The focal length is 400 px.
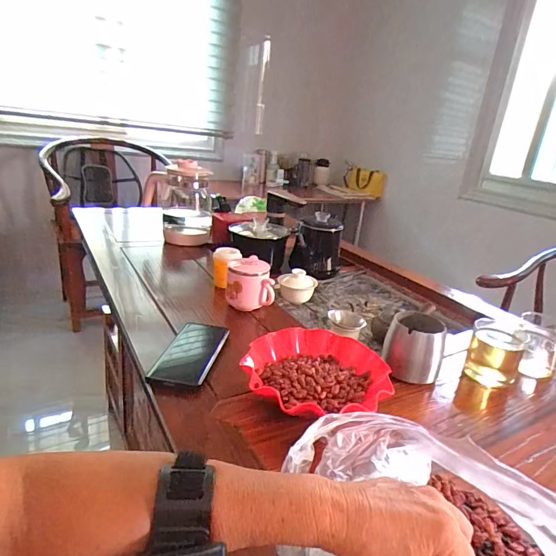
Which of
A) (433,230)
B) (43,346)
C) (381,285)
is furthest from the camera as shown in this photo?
(433,230)

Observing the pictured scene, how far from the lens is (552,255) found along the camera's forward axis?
53.40 inches

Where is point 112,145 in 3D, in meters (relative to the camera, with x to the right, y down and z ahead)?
(-0.845, -0.678, 2.093)

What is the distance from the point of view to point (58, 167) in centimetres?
193.9

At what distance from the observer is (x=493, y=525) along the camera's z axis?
36.1 centimetres

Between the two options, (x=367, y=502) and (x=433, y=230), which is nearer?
(x=367, y=502)

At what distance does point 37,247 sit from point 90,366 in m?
0.740

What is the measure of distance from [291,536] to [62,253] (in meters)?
1.998

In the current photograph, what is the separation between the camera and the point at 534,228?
72.13 inches

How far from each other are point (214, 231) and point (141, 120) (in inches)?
52.78

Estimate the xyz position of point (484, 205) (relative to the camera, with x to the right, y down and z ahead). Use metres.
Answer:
(1.054, -0.371, 1.991)

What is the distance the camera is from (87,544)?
0.790 feet

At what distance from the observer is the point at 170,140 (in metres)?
2.300

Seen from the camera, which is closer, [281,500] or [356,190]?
[281,500]

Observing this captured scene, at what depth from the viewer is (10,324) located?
1906 millimetres

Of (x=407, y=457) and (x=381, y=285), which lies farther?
(x=381, y=285)

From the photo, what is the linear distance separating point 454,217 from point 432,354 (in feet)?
5.722

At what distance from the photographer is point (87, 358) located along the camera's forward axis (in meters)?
1.740

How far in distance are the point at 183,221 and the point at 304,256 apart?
367 mm

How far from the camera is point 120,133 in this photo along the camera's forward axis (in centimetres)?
209.1

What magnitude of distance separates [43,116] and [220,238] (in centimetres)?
127.8

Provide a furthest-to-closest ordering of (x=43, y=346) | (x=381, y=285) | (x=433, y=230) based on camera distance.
(x=433, y=230) > (x=43, y=346) > (x=381, y=285)

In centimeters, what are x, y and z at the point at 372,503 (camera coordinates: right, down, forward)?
(6.5, 15.3, 26.8)
